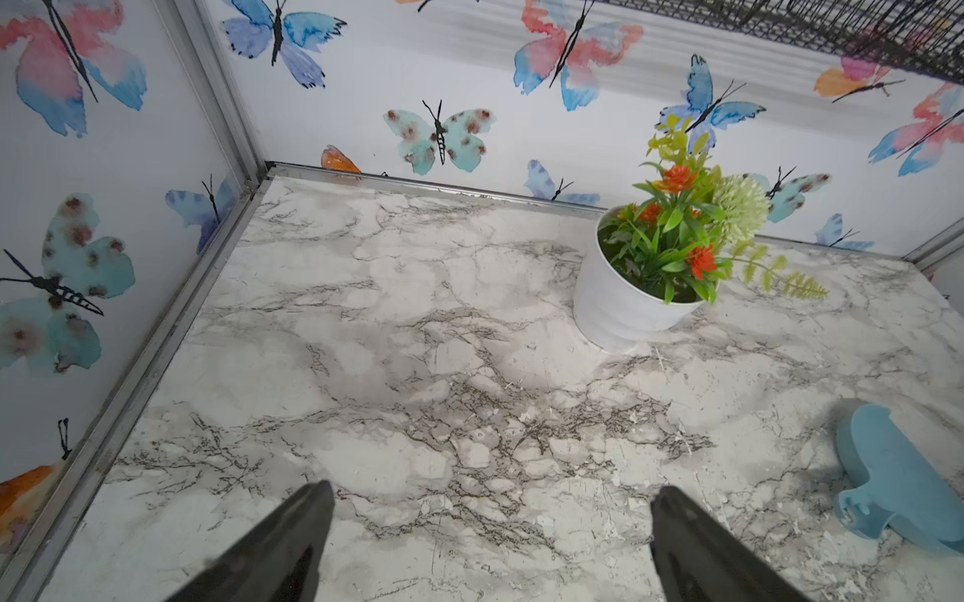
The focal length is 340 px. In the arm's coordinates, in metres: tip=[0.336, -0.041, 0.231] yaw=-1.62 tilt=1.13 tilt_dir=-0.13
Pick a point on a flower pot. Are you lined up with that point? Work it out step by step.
Flower pot: pixel (625, 301)
Going straight down, the gripper lands at: (440, 554)
Gap right in the picture ≈ 0.153 m
Gap up in the picture ≈ 0.178 m
Picture right, in the arm's axes = (cos(yaw), sin(yaw)) = (cos(-1.62), sin(-1.62)) = (-0.049, -0.999)
Picture up, in the arm's axes = (-sin(yaw), cos(yaw)) = (0.999, -0.049)
Move = gap right · picture right + gap up · picture up = 0.153 · (-0.049, -0.999) + 0.178 · (0.999, -0.049) = (0.170, -0.162) m
Goal = tip + move = (0.336, -0.041) + (0.170, -0.162) = (0.506, -0.203) m
Length of the move = √(0.170² + (-0.162)²) = 0.235 m
Lined up (within 0.02 m)? 0.235 ≥ 0.02, so no
